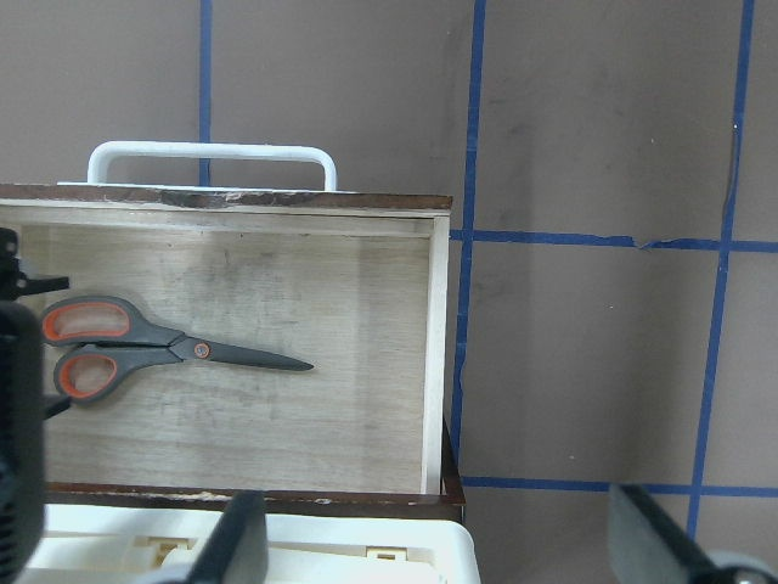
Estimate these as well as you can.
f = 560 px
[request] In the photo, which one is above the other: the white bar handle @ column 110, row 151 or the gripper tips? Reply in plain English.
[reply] In the photo, the white bar handle @ column 110, row 151 is above the gripper tips.
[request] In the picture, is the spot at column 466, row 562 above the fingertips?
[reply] No.
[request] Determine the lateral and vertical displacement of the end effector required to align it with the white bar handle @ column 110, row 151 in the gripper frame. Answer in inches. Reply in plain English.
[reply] The sideways and vertical offset from the gripper's axis to the white bar handle @ column 110, row 151 is 8.0 inches to the left and 5.2 inches up.
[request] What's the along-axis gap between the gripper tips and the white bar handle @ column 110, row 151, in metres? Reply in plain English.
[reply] The axial distance from the jaws to the white bar handle @ column 110, row 151 is 0.231 metres.
